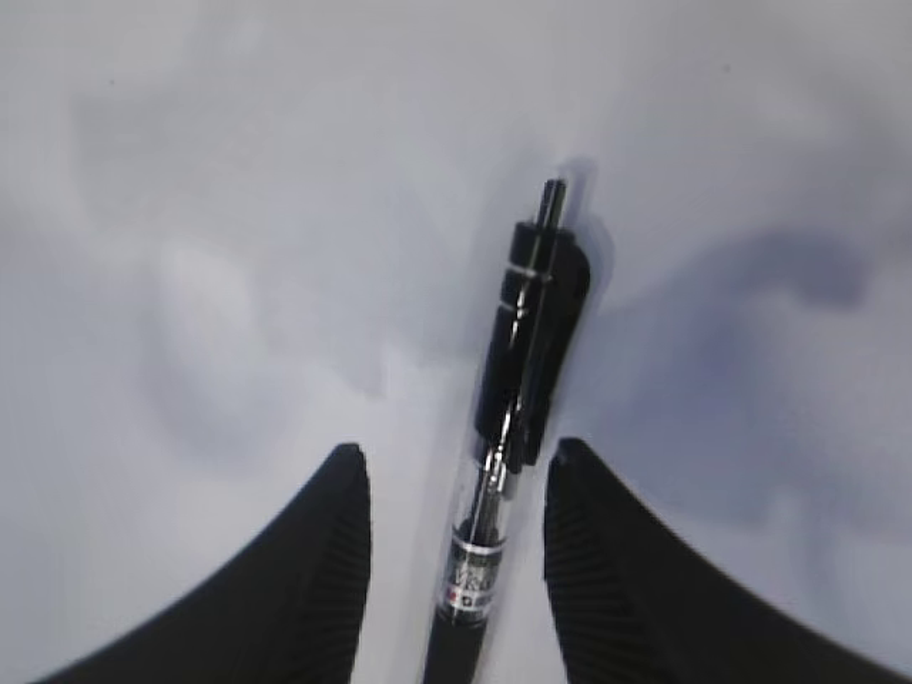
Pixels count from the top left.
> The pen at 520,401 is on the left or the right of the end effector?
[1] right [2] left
1
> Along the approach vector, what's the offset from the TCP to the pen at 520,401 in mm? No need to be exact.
17mm.
